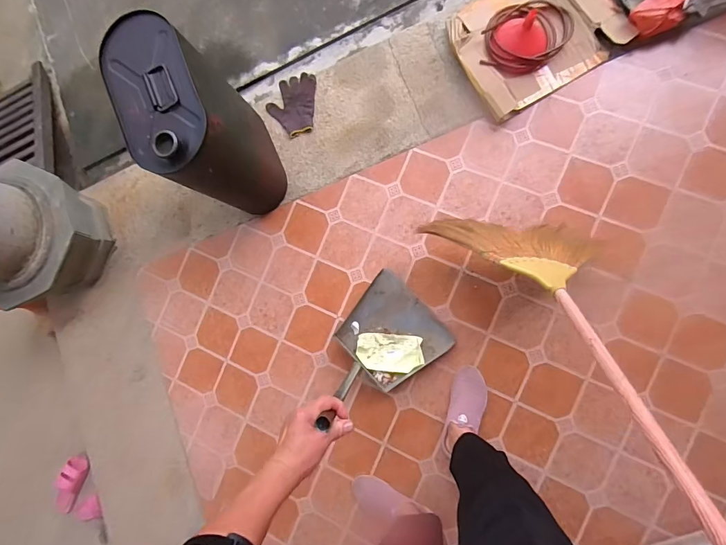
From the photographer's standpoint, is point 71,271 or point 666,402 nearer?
point 666,402

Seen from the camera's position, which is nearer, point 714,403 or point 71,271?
point 714,403

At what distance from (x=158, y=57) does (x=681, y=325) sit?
1.474m

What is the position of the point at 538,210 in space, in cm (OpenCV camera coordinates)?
(50.8, -17.8, 116.3)

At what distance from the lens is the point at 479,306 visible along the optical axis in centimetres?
118.5

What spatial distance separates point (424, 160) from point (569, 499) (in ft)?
3.437

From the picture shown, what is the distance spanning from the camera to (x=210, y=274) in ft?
4.254

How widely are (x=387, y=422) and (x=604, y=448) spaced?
1.946ft

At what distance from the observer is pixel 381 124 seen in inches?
50.08

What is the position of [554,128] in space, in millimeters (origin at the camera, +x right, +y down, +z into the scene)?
(557, -420, 1176)

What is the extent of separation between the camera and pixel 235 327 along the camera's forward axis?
1.269 meters

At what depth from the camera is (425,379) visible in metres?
1.173

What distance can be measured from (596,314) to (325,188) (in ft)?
2.882

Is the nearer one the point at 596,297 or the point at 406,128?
the point at 596,297

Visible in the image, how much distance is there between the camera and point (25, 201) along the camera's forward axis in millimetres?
1154

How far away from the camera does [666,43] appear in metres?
1.220

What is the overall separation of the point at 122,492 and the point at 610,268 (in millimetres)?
1673

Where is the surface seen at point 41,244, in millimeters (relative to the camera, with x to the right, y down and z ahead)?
(-949, -82, 1153)

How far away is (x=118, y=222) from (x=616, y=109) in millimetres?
1634

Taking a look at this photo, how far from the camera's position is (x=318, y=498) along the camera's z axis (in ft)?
3.921

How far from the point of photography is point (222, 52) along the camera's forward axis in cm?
183.7
